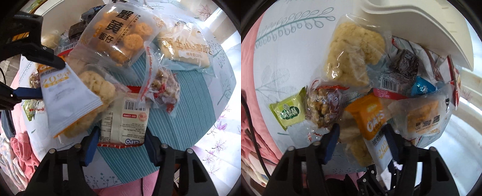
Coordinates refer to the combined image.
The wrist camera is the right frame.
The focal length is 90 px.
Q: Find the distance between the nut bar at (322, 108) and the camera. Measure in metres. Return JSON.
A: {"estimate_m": 0.098}
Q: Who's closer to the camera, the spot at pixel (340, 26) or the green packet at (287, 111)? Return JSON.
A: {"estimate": "spot at pixel (340, 26)"}
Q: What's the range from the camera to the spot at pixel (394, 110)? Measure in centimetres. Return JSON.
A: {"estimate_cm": 13.9}
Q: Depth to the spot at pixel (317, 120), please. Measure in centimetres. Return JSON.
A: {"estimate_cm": 10.3}
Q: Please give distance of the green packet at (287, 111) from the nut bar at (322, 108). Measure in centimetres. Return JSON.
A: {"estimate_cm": 6.0}
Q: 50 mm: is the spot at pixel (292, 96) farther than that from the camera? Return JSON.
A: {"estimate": true}
